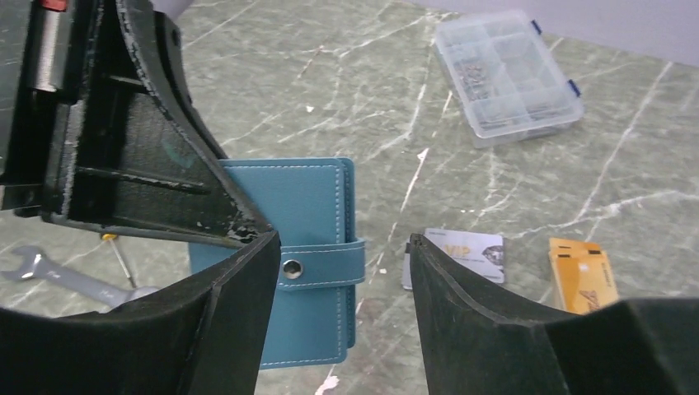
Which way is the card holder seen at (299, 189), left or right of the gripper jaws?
For the card holder seen at (299, 189), it's left.
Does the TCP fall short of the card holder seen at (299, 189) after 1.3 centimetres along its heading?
yes
